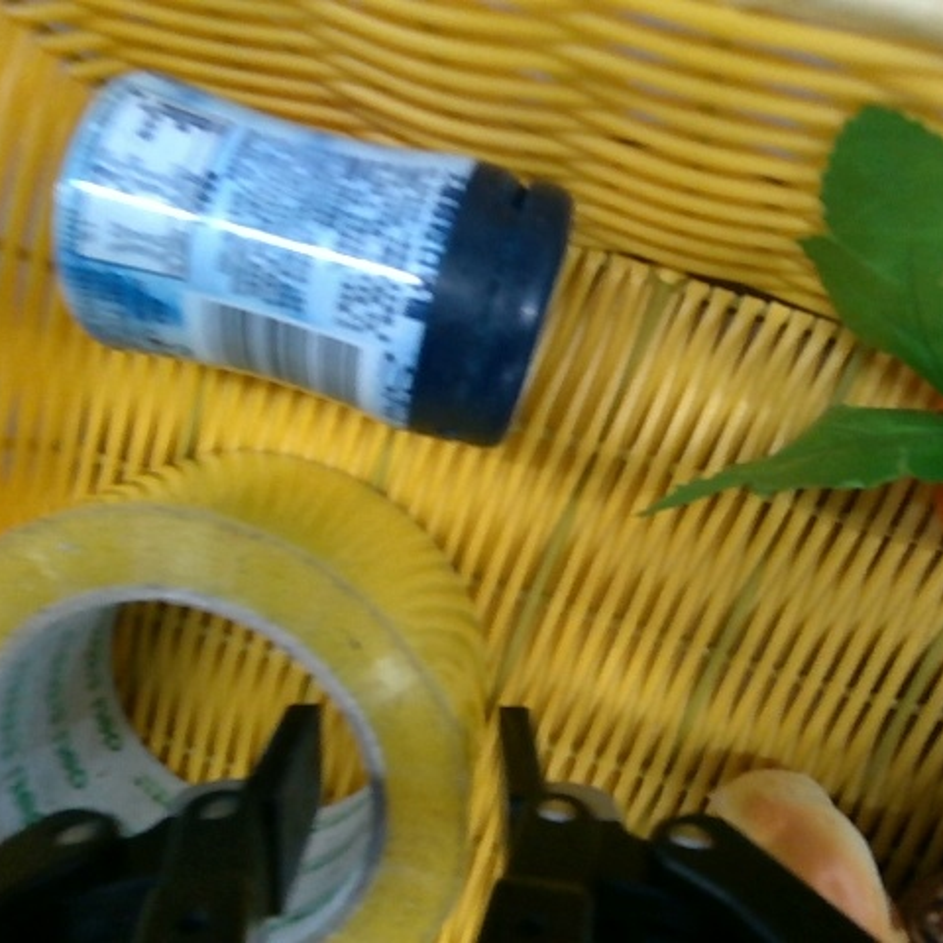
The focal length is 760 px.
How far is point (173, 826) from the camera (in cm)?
11.4
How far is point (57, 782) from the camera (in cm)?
16.2
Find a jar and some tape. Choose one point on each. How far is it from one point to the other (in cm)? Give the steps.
Jar: at (301, 246), depth ~ 11.6 cm
Tape: at (321, 570), depth ~ 12.8 cm
Offset in the image plane ~ 5.1 cm
Depth offset = 12.8 - 11.6 = 1.2 cm
Total distance = sqrt(offset in the image plane**2 + depth offset**2) = sqrt(5.1**2 + 1.2**2) = 5.2 cm
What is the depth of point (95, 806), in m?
0.17
